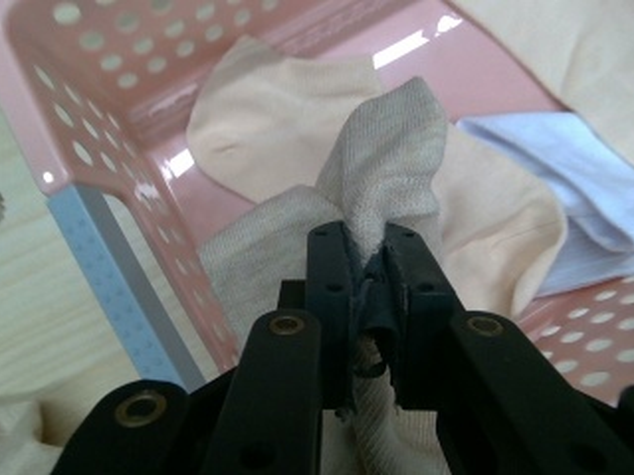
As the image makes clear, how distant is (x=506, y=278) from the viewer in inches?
7.36

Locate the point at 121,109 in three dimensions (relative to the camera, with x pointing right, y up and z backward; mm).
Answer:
(-93, 61, -205)

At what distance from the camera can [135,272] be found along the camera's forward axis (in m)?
0.135

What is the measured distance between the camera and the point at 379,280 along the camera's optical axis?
0.103 metres

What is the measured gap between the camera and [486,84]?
0.218 metres

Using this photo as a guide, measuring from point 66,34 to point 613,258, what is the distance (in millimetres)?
241

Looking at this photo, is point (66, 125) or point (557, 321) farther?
point (557, 321)

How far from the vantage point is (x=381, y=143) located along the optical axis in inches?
5.30

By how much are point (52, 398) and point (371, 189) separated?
0.618 ft

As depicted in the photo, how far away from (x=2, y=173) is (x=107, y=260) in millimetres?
135

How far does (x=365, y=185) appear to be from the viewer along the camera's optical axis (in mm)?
125

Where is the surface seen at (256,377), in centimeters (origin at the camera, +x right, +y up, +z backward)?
(-0.9, -2.0, -6.1)

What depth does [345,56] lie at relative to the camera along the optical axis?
21.7 centimetres

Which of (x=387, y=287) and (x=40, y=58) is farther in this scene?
(x=40, y=58)

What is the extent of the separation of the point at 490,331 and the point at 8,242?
0.229m

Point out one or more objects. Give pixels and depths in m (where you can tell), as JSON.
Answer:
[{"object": "white cloth", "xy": [599, 198], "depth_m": 0.178}, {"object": "basket floor", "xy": [232, 208]}]

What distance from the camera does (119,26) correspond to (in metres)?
0.167

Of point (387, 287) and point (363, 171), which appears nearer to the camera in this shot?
point (387, 287)
